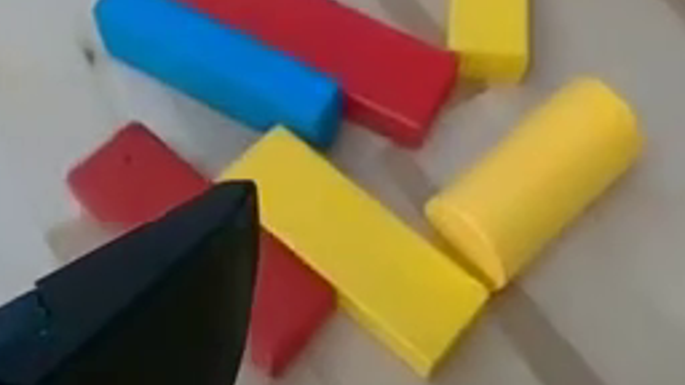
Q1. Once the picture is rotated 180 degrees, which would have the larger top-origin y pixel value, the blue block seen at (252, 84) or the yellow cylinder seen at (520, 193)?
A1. the blue block

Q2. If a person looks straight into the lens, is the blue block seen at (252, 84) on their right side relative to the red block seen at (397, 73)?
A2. yes

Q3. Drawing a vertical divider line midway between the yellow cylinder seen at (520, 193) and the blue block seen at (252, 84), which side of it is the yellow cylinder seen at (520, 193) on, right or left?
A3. right

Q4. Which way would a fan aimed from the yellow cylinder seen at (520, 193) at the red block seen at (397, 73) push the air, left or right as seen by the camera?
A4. left

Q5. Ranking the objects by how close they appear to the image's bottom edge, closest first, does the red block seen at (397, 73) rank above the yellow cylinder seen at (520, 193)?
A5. no

